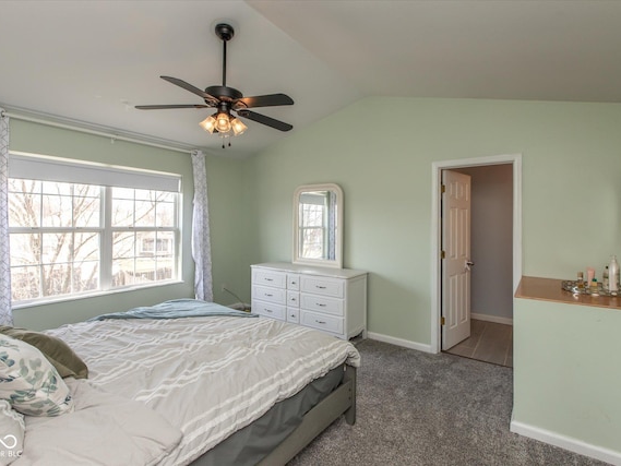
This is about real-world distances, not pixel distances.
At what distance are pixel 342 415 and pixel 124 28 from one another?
2969 mm

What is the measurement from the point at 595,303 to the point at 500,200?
2833mm

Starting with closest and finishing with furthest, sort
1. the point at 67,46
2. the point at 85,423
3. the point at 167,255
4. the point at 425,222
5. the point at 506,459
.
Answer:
the point at 85,423
the point at 506,459
the point at 67,46
the point at 425,222
the point at 167,255

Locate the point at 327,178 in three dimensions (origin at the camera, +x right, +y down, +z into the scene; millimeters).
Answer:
(228, -691, 4179)

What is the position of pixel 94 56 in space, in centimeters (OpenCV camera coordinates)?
(-159, -130, 248)

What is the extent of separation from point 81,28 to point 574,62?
313cm

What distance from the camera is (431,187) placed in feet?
11.1

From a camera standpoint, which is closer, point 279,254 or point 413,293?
point 413,293

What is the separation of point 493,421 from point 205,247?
12.2 ft

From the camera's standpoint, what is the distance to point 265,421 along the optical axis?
5.10 ft

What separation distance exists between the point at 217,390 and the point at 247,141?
359 cm

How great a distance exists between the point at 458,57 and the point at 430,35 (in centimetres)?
36

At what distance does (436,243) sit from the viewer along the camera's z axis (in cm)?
335

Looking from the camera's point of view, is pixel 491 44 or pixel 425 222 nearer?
pixel 491 44

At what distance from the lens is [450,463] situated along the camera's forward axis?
1846mm

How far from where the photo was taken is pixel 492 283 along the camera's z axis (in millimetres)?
4501

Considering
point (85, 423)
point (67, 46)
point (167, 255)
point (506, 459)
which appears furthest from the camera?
point (167, 255)

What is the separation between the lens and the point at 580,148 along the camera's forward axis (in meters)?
2.60

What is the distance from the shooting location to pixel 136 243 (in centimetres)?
408

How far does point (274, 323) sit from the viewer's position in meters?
2.44

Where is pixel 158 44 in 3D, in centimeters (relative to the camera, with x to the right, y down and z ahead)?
(-110, -137, 243)

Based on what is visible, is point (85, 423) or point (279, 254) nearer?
point (85, 423)

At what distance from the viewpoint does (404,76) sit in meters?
2.85
